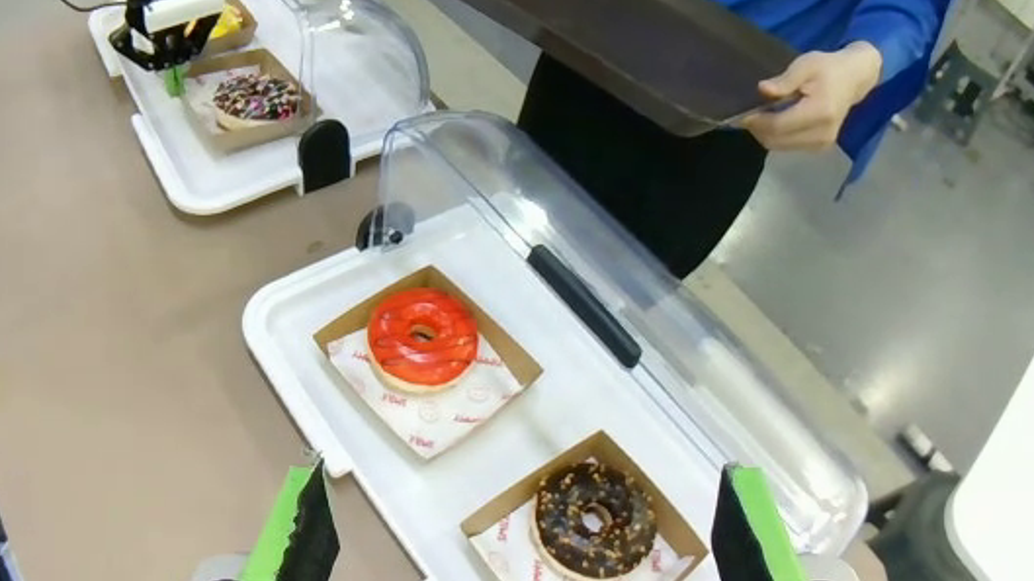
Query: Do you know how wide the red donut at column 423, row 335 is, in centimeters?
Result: 8.8 cm
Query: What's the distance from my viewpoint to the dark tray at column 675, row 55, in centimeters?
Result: 60.9 cm
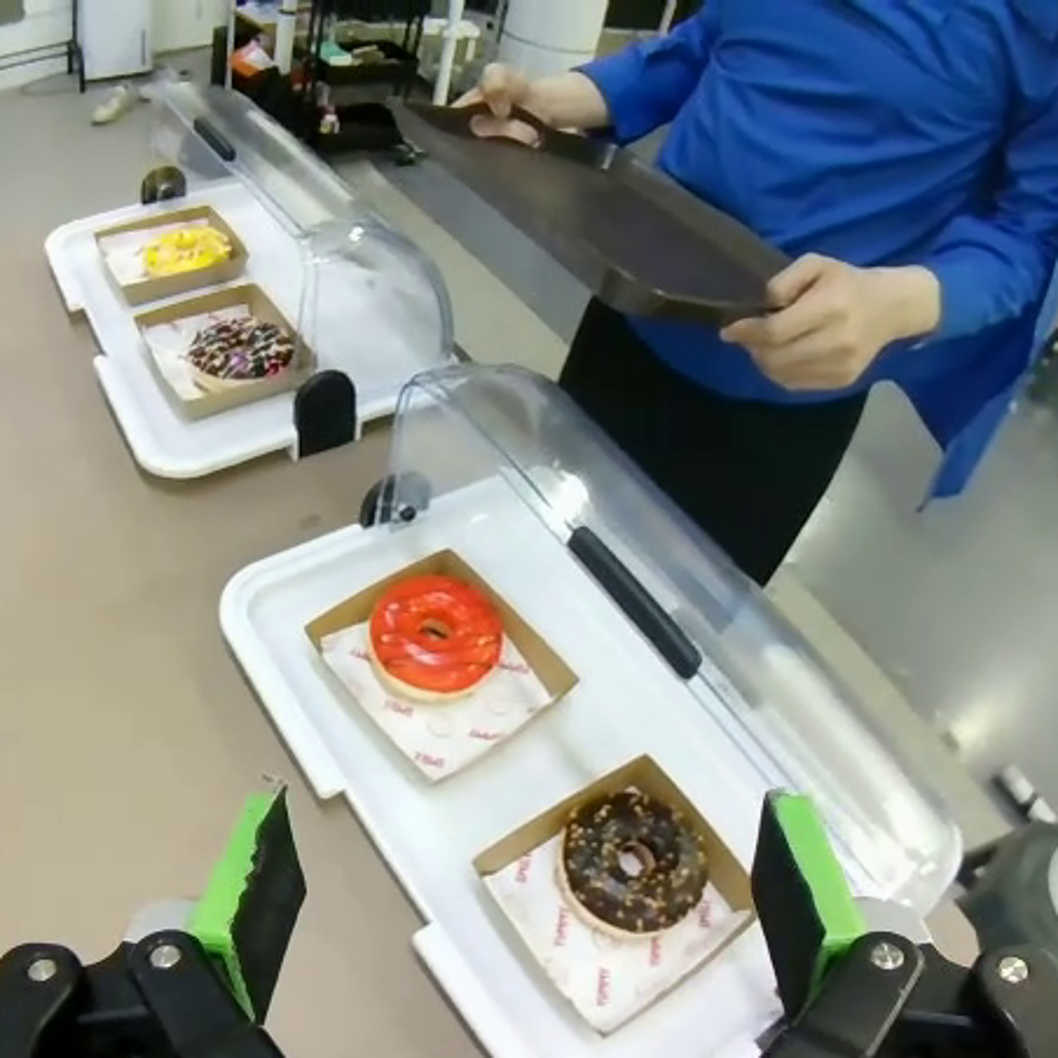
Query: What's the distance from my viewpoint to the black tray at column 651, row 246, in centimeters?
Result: 62.6 cm
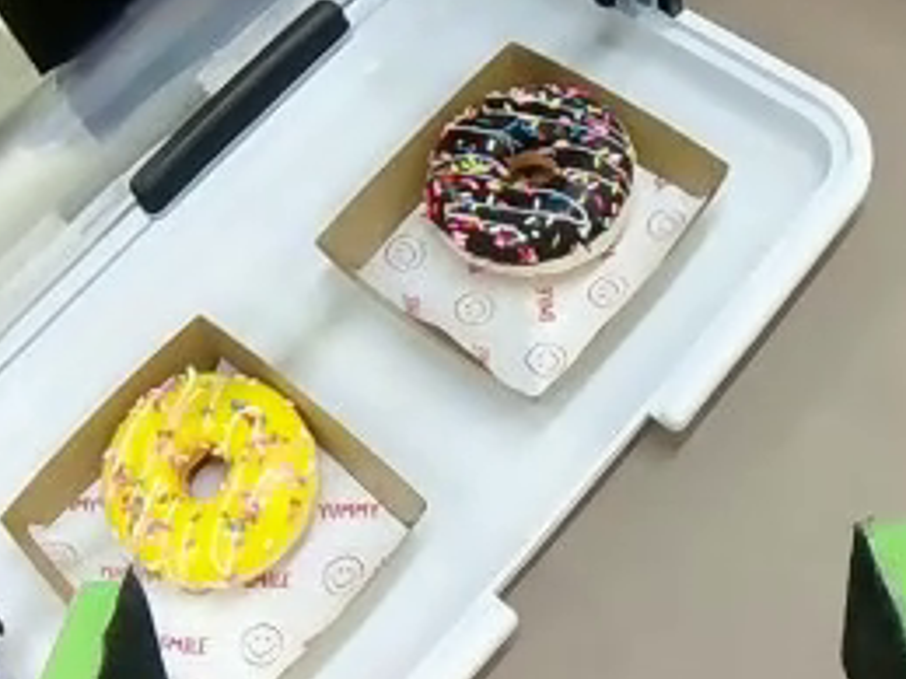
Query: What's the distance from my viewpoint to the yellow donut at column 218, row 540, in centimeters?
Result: 49.6 cm
